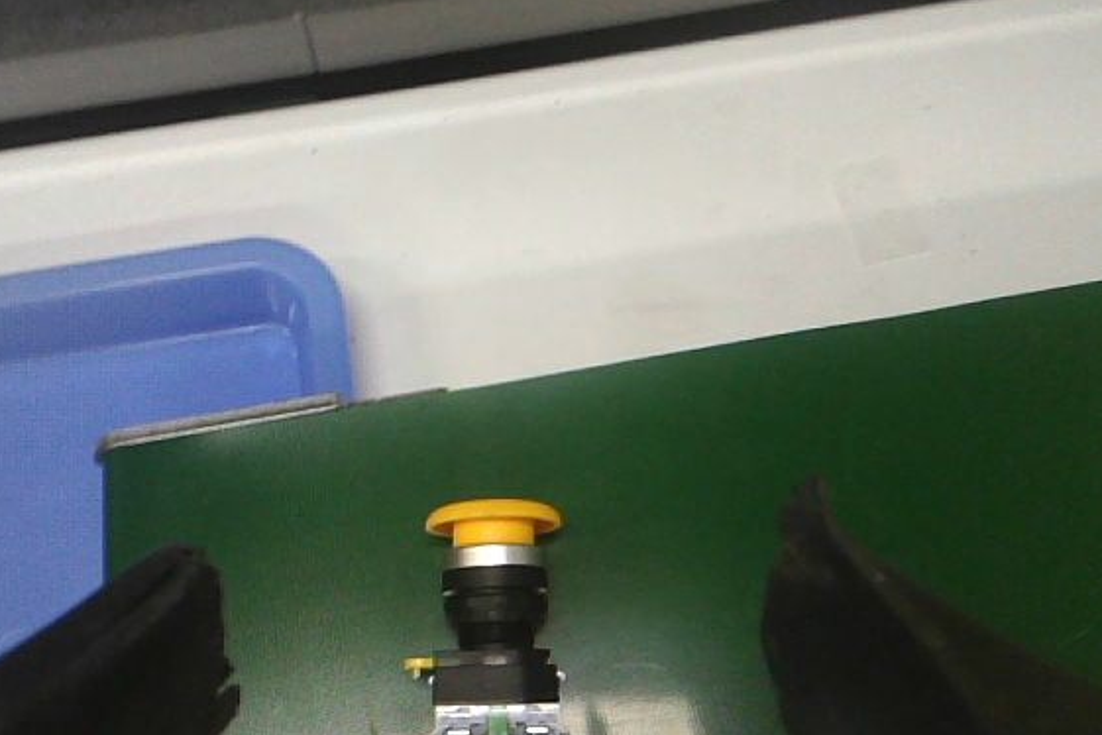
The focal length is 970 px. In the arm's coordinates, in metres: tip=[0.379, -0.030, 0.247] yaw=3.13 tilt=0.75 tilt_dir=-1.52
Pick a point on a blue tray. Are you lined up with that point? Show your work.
Blue tray: pixel (81, 484)
Where the gripper would land if it went straight down: (503, 728)
Offset right in the picture: about -0.158 m
Offset up in the picture: about 0.086 m
Picture right, in the arm's axes = (cos(yaw), sin(yaw)) = (cos(3.13), sin(3.13)) = (-1.000, 0.012)
Picture up, in the arm's axes = (-sin(yaw), cos(yaw)) = (-0.012, -1.000)
Move = offset right * picture right + offset up * picture up = -0.158 * (-1.000, 0.012) + 0.086 * (-0.012, -1.000) = (0.157, -0.088) m
Target = tip + move = (0.379, -0.030) + (0.157, -0.088) = (0.536, -0.118) m
Length of the move = sqrt(0.157^2 + (-0.088)^2) = 0.180 m
Lined up (within 0.02 m)? 0.180 >= 0.02, so no
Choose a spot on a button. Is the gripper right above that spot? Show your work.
Button: pixel (492, 647)
Where the gripper would land if it went straight down: (503, 728)
Offset right in the picture: about -0.003 m
Offset up in the picture: about 0.020 m
Picture right, in the arm's axes = (cos(yaw), sin(yaw)) = (cos(3.13), sin(3.13)) = (-1.000, 0.012)
Picture up, in the arm's axes = (-sin(yaw), cos(yaw)) = (-0.012, -1.000)
Move = offset right * picture right + offset up * picture up = -0.003 * (-1.000, 0.012) + 0.020 * (-0.012, -1.000) = (0.003, -0.020) m
Target = tip + move = (0.379, -0.030) + (0.003, -0.020) = (0.382, -0.050) m
Length of the move = sqrt(0.003^2 + (-0.020)^2) = 0.02022 m
Lined up (within 0.02 m)? 0.02022 >= 0.02, so no
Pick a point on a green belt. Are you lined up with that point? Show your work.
Green belt: pixel (845, 462)
Where the gripper would land if it went straight down: (503, 728)
Offset right in the picture: about 0.099 m
Offset up in the picture: about 0.076 m
Picture right, in the arm's axes = (cos(yaw), sin(yaw)) = (cos(3.13), sin(3.13)) = (-1.000, 0.012)
Picture up, in the arm's axes = (-sin(yaw), cos(yaw)) = (-0.012, -1.000)
Move = offset right * picture right + offset up * picture up = 0.099 * (-1.000, 0.012) + 0.076 * (-0.012, -1.000) = (-0.100, -0.075) m
Target = tip + move = (0.379, -0.030) + (-0.100, -0.075) = (0.279, -0.105) m
Length of the move = sqrt((-0.100)^2 + (-0.075)^2) = 0.125 m
Lined up (within 0.02 m)? 0.125 >= 0.02, so no
